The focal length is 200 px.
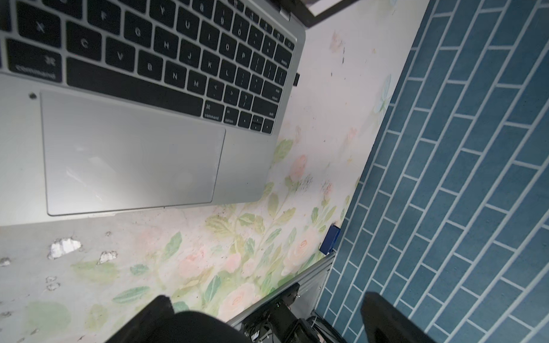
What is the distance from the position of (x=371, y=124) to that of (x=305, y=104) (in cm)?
27.4

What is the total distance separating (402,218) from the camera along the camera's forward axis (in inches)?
21.97

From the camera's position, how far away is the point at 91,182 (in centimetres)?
15.5

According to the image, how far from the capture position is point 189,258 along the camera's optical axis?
0.26m

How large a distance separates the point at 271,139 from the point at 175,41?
0.15m

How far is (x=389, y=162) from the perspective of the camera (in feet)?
1.87

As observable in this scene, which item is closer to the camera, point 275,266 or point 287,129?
point 287,129

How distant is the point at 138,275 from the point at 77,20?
8.77 inches

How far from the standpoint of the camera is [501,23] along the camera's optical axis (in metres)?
0.42

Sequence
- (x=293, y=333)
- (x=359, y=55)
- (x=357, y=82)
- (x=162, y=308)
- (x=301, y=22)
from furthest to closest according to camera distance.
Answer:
(x=293, y=333) > (x=357, y=82) > (x=359, y=55) > (x=301, y=22) > (x=162, y=308)

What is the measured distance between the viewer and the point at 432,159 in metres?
0.51

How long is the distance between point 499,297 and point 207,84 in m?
0.70

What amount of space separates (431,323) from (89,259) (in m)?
0.75

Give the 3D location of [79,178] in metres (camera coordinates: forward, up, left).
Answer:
(0.148, -0.005, 0.150)

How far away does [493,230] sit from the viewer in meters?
0.45

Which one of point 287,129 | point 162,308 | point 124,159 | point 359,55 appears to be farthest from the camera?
point 359,55

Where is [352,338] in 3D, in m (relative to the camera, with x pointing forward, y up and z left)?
(0.687, -0.554, -0.277)

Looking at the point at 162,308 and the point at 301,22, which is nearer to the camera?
the point at 162,308

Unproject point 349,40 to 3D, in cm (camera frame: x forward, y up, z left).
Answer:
(32.6, 18.8, -11.5)

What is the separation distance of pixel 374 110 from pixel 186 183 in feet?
1.50

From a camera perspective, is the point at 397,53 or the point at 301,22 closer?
the point at 301,22

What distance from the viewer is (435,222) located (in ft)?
1.67

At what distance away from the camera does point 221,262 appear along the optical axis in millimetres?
310
